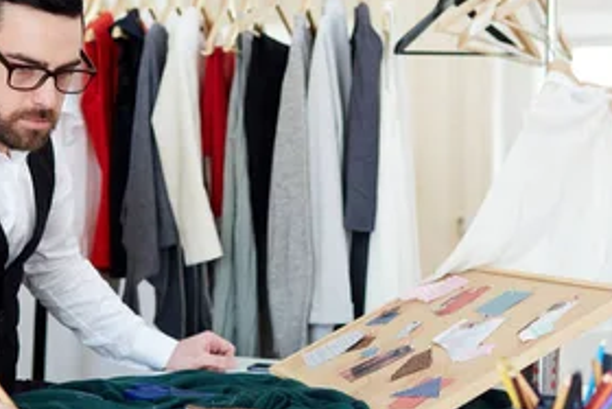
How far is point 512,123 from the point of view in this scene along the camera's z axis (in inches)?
233

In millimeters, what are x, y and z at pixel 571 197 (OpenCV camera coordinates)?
(487, -12, 2132)

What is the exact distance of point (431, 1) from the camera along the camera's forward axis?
5.84 meters

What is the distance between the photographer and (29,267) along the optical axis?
1996 millimetres

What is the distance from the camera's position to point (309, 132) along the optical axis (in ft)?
9.83

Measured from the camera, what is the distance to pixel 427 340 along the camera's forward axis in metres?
1.69

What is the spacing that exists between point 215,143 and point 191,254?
32cm

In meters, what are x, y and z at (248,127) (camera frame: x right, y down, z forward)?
(-0.15, -0.20, 3.06)

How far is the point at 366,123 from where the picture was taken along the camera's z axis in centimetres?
295

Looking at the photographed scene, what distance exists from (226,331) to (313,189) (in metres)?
0.44

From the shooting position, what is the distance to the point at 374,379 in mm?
1636

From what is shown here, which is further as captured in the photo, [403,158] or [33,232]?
[403,158]

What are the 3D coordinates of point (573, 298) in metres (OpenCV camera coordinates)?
(0.36, 0.13, 1.58)

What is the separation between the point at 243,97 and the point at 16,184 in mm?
1289

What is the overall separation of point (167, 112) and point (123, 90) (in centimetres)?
16

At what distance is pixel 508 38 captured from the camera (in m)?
2.90

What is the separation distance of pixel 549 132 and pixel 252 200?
110 cm

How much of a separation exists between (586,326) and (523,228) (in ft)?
2.14

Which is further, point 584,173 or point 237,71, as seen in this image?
point 237,71

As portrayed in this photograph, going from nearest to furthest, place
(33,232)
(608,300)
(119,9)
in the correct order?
(608,300), (33,232), (119,9)

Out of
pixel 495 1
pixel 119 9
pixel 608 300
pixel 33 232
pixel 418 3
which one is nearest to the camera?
pixel 608 300

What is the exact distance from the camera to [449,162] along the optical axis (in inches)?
230

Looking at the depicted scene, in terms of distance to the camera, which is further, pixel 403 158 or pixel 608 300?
pixel 403 158
